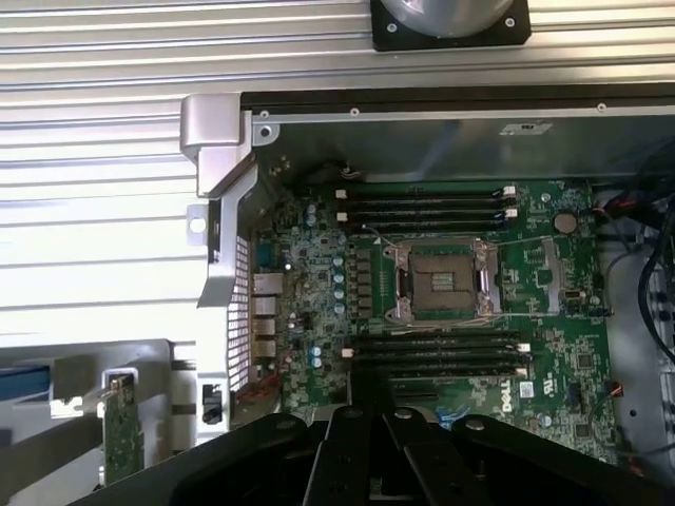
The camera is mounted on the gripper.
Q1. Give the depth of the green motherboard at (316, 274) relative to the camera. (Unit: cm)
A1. 36.7 centimeters

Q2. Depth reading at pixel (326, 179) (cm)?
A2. 36.3 centimeters

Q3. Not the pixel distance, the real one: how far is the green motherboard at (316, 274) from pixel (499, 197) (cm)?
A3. 17.5 centimeters

